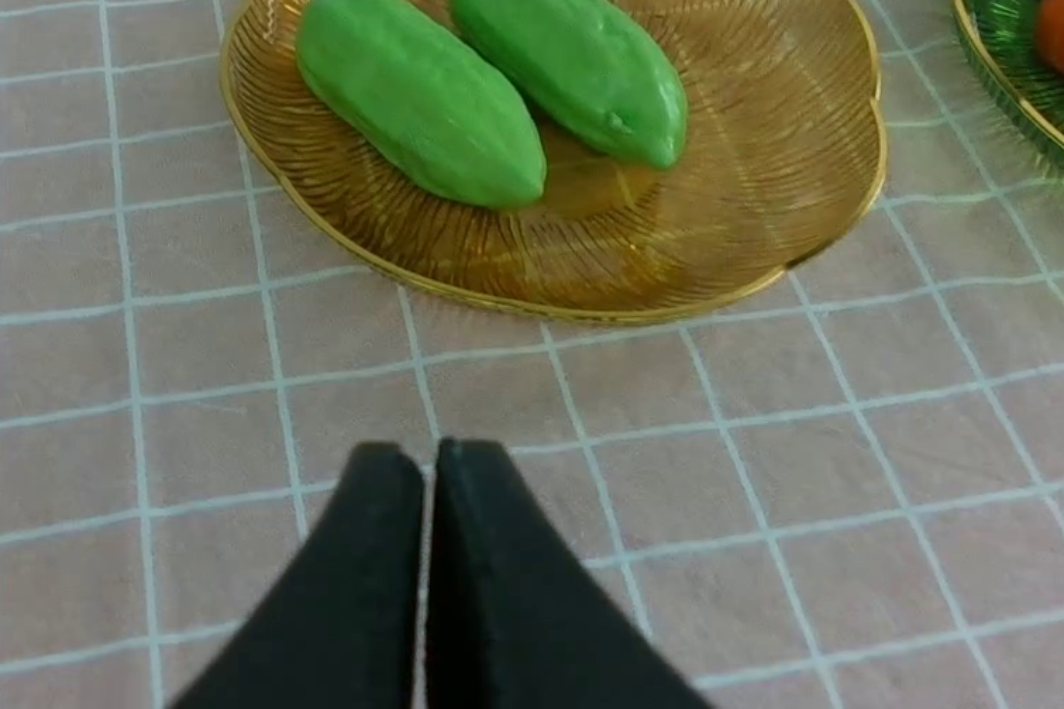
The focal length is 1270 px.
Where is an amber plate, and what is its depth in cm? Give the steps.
Position in the image: (643, 245)
Endpoints: (226, 41), (883, 131)
Span in the image = sqrt((883 - 226)**2 + (131 - 41)**2) = 663 px
Real span ~ 24.6 cm
Distance = focal length * real span / span in the image = 1270 * 24.6 / 663 = 47.1 cm
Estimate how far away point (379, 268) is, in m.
0.42
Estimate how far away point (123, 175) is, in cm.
47.8
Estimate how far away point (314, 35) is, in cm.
47.5
